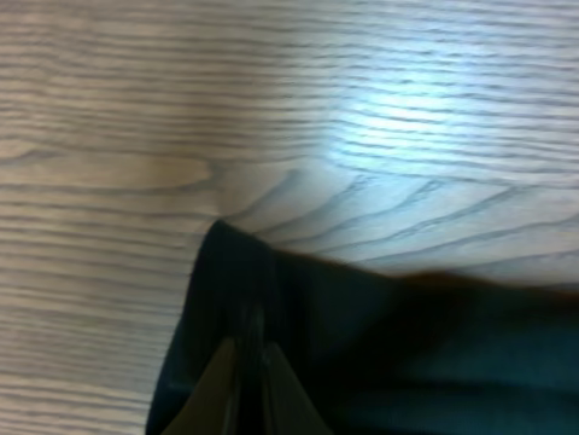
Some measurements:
### Estimate how far from the lens the spot at pixel (508, 25) is. Measure in metres.
0.164 m

### Need the farther of the spot at pixel (384, 93) and the spot at pixel (153, 392) from the camera.
the spot at pixel (153, 392)

### Depth to the spot at pixel (243, 74), please. Measure in metres.
0.167 m

### what depth is the spot at pixel (235, 168) at
Measure in metres.
0.175 m

### How far away does the spot at pixel (144, 378) sit from the point where this was shot (metres)?
0.196 m

### From the camera, how far is the spot at pixel (428, 389) (metres)?
0.191 m

